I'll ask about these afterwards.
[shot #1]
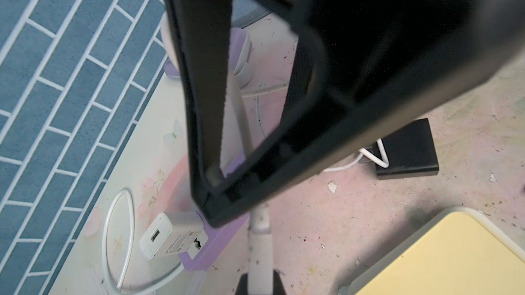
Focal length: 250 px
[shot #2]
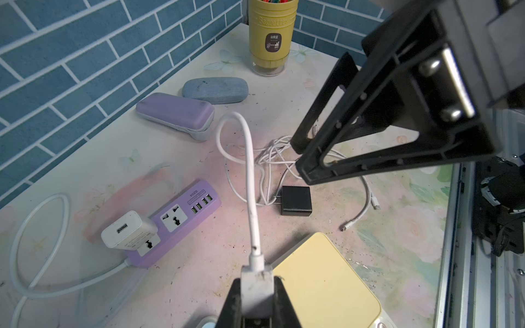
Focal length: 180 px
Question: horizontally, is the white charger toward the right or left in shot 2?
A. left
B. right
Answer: A.

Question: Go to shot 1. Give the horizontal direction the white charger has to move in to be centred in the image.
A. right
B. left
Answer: A.

